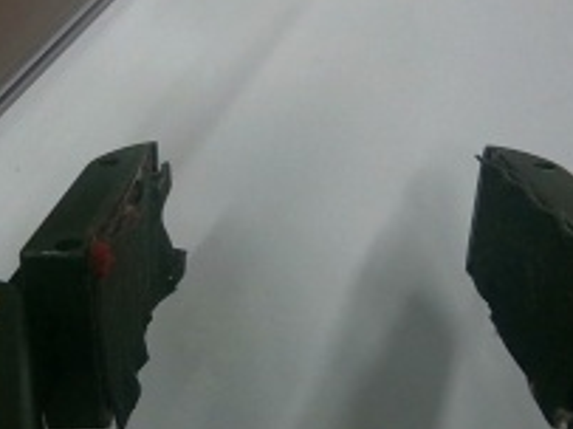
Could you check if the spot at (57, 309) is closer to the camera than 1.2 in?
no
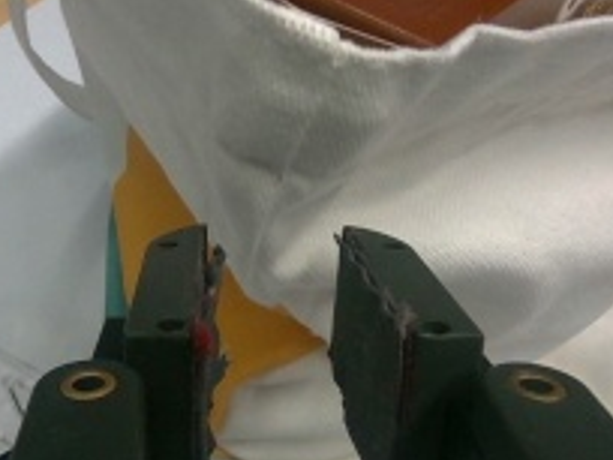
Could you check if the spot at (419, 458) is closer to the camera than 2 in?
no
